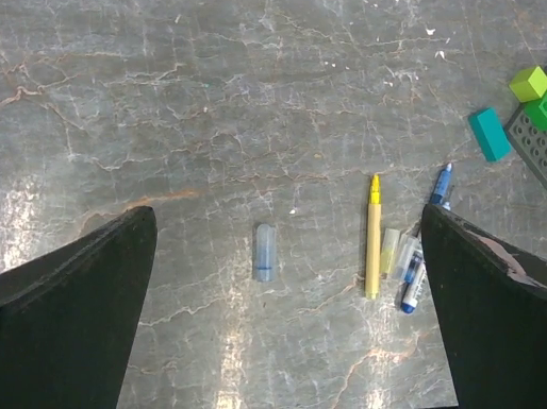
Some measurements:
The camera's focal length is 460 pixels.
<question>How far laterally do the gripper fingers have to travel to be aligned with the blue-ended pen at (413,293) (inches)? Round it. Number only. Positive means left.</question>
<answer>-4</answer>
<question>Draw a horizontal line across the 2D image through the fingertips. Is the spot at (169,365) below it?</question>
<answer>yes</answer>
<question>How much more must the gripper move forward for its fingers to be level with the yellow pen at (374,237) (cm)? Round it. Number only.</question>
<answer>11</answer>
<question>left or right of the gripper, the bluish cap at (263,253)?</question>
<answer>left</answer>
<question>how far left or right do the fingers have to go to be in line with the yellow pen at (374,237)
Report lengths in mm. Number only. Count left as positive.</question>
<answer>-72</answer>
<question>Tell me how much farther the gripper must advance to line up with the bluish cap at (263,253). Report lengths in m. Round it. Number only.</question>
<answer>0.09</answer>
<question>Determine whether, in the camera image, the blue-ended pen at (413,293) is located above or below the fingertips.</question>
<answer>below</answer>
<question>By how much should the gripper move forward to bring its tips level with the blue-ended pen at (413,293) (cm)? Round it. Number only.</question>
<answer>8</answer>
